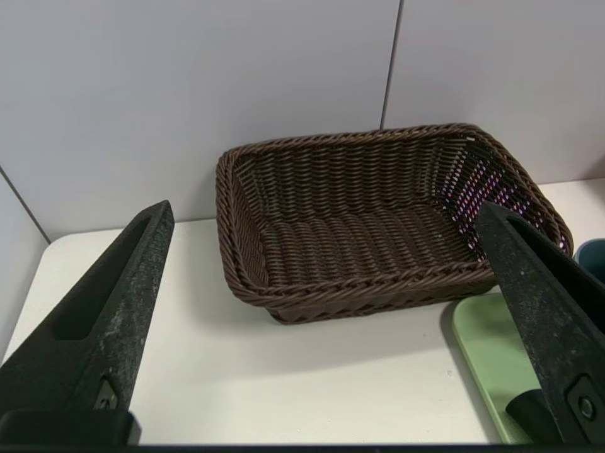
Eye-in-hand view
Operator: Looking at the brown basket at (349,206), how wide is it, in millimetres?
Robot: 189 millimetres
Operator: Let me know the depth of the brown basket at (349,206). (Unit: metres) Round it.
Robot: 0.48 metres
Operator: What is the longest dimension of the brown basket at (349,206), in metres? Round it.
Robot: 0.30 metres
